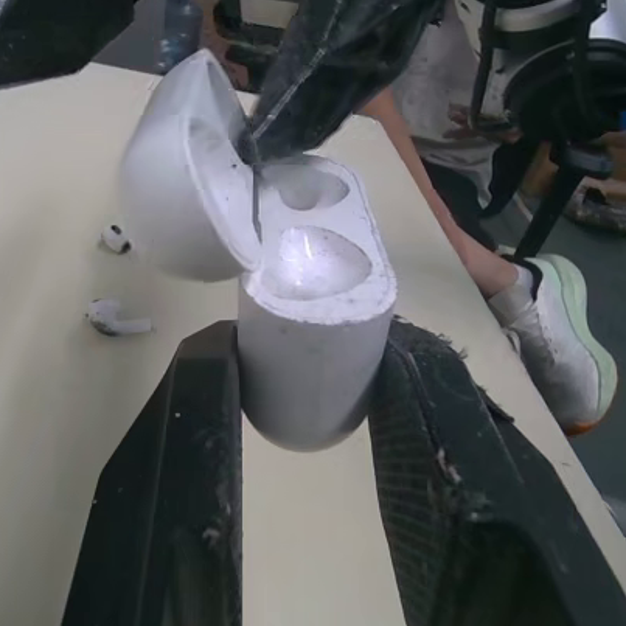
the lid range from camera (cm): 7
